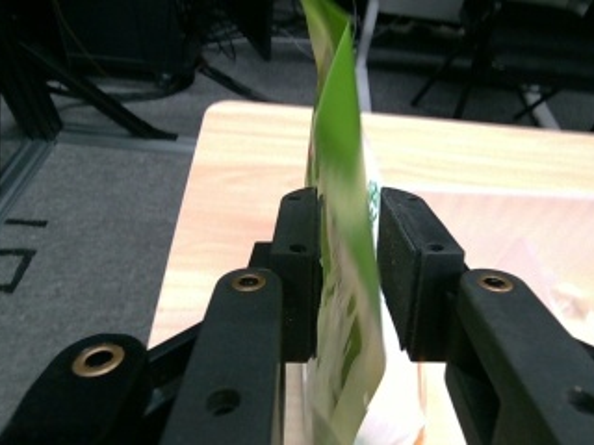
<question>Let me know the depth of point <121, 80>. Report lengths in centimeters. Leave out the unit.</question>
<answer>140</answer>
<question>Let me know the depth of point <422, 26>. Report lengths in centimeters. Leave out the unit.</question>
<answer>185</answer>
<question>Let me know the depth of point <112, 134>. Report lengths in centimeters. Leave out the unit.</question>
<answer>124</answer>
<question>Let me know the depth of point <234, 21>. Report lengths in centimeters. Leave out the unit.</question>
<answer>154</answer>
